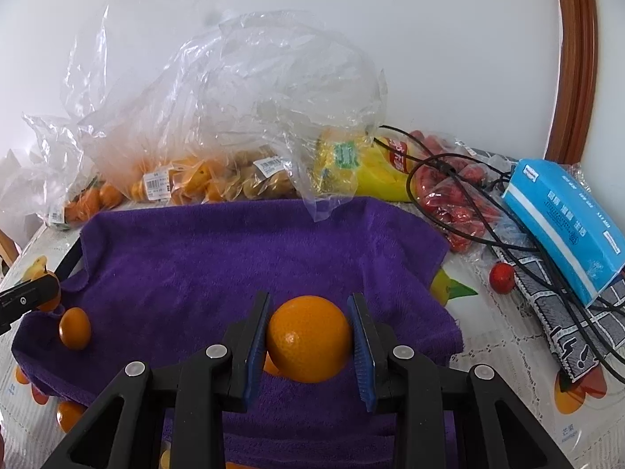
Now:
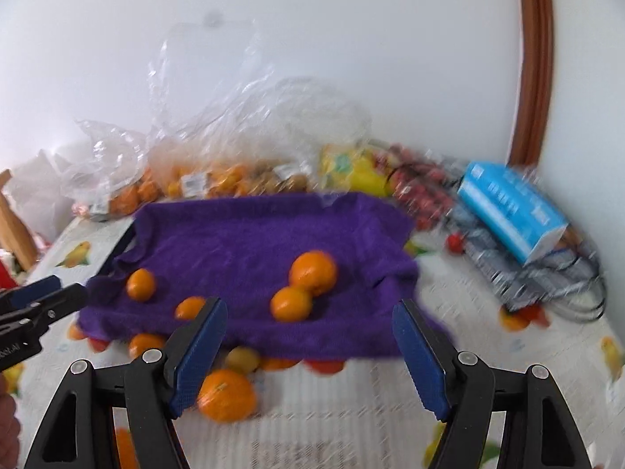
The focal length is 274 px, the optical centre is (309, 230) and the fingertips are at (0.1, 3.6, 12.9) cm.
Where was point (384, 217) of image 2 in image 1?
[405, 238]
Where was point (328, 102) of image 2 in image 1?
[323, 65]
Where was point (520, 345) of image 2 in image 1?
[574, 431]
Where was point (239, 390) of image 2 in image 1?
out of view
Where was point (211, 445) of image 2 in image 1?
out of view
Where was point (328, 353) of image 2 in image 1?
out of view
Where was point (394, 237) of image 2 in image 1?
[418, 270]
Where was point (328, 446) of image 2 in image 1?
out of view
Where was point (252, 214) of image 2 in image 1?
[220, 228]
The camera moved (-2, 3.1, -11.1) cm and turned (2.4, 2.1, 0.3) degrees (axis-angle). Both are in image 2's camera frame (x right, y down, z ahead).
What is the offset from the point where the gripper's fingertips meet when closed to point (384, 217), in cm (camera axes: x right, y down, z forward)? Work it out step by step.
Same point in image 1: (405, 238)
Lens distortion: small
Corrected for the turn = (405, 238) rotated by (-2.4, -2.1, -0.3) degrees = (394, 249)
Parallax in y = 249 - 217 = 32 px
Pixels from centre = 249 - 230 = 19 px
Depth = (focal length × move down - pixels from centre × move ahead) / parallax = (274 × 3.1 - 19 × (-11.1)) / 32 = (849.4 - (-210.9)) / 32 = 1060.3 / 32 = 33.1 cm
Right of the camera ≈ 9.3 cm
Down from the camera ≈ -1.6 cm
Offset = (right, down, depth) - fingertips = (9.3, -1.6, 33.1) - (0.1, 3.6, 12.9) = (9.2, -5.2, 20.2) cm
Would the fingertips close on that exact spot? no
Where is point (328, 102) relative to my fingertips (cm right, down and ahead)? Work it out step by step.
Same point in image 1: (323, 65)
Lens distortion: too large to triangulate
Estimated depth ≈ 30.0 cm
Right of the camera ≈ 2.2 cm
Down from the camera ≈ -15.2 cm
Offset = (right, down, depth) - fingertips = (2.2, -15.2, 30.0) - (0.1, 3.6, 12.9) = (2.1, -18.8, 17.1) cm
Would the fingertips close on that exact spot? no
